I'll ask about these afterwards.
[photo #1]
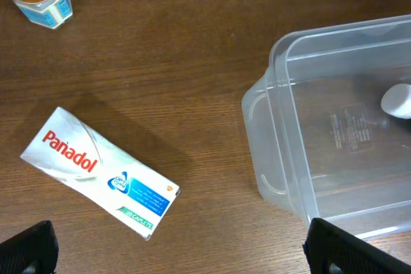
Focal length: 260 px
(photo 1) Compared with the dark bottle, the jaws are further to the left in the image.
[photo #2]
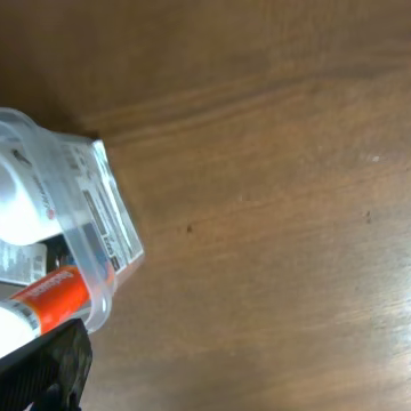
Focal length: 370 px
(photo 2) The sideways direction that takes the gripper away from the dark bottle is right.
